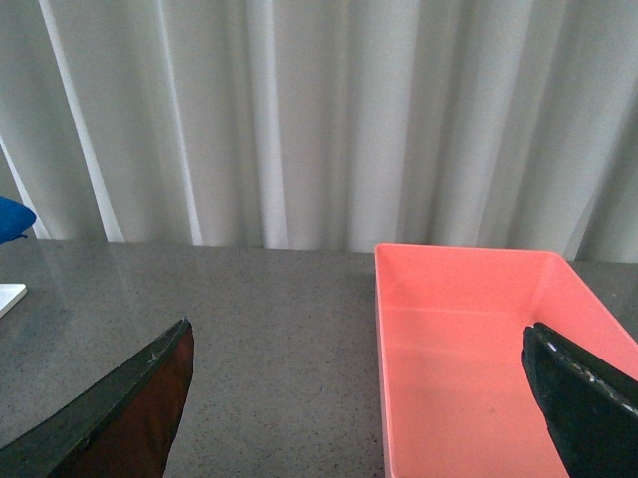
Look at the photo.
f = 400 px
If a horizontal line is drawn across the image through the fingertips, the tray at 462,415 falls below it.
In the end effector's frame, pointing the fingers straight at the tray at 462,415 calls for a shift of 5.6 in right and 11.6 in down.
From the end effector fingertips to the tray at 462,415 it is 15.0 in.
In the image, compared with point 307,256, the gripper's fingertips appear lower.
